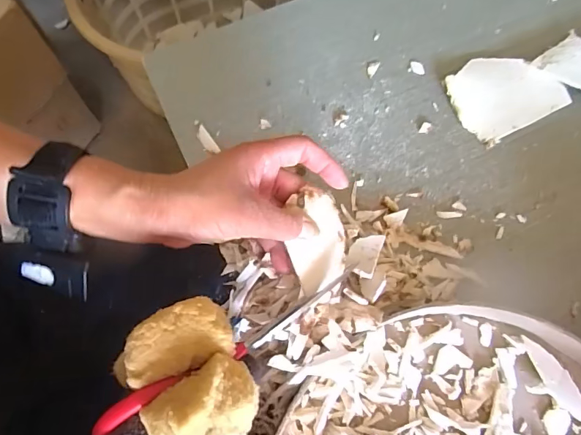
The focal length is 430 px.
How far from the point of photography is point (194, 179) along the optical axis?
10.31 inches

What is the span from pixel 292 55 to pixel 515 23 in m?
0.253

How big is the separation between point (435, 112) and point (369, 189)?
11.3 centimetres

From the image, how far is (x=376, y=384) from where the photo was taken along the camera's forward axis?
0.323 m

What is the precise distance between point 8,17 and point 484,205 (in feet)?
2.589

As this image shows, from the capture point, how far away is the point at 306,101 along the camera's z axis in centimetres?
45.0

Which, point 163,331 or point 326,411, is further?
point 326,411

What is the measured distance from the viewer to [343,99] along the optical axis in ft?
1.454

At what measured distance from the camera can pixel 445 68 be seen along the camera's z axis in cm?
45.6

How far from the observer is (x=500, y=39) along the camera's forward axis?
472mm

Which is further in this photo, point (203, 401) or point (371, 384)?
point (371, 384)

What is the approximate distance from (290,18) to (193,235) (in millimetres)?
330

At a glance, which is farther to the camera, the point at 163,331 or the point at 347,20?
the point at 347,20

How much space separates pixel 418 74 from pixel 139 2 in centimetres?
90.0

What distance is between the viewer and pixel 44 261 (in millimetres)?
278

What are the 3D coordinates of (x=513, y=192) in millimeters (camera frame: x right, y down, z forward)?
(210, -23, 405)

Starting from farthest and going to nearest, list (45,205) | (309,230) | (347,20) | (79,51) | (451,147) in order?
(79,51), (347,20), (451,147), (309,230), (45,205)

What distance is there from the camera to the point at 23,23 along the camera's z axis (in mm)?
721

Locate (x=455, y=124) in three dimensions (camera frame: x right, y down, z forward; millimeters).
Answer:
(167, -94, 433)

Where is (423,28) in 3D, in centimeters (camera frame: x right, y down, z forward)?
(14.8, -21.0, 47.7)

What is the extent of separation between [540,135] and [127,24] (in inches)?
42.03

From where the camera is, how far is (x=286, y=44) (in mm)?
472

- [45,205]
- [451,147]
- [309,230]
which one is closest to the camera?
[45,205]
